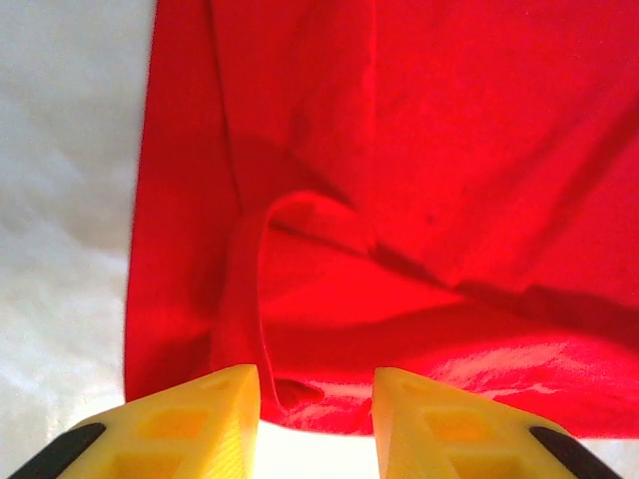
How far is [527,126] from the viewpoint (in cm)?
20.0

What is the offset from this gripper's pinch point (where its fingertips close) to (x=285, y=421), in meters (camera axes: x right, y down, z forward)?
(-0.012, 0.039, 0.067)

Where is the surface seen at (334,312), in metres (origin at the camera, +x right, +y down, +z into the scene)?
(0.009, 0.029, 0.165)

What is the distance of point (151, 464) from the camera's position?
6.0 cm

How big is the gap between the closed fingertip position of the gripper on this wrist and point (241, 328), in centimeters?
5.3

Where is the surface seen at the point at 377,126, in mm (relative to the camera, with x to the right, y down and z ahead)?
(27, -48, 163)

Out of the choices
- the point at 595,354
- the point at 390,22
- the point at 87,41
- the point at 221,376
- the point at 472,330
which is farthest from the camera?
the point at 595,354

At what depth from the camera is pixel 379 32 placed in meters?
0.155

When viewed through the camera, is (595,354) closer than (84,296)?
No

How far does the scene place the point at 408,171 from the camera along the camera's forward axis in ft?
0.567

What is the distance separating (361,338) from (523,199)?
0.116 meters

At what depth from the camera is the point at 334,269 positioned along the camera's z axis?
0.161 m

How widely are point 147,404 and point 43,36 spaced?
0.109 m

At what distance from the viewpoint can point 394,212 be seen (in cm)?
17.2

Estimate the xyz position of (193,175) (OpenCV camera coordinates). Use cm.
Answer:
(-4.1, -2.3, 13.3)

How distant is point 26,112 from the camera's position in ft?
0.370

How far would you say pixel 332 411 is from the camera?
0.168m

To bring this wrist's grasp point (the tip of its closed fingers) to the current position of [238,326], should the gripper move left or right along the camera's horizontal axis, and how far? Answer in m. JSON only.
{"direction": "left", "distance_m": 0.027}

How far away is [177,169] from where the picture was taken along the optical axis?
130 millimetres

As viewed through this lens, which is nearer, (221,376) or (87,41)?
(221,376)

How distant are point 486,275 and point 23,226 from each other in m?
0.195

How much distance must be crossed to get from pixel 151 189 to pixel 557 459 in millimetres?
124

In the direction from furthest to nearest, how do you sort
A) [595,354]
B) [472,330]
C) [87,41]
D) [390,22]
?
[595,354] → [472,330] → [390,22] → [87,41]

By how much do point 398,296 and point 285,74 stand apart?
0.343ft

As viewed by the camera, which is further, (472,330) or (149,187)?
(472,330)

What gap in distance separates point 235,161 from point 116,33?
0.171 feet

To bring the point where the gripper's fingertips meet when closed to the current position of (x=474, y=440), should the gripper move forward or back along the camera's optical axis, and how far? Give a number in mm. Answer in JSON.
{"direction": "back", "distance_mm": 31}
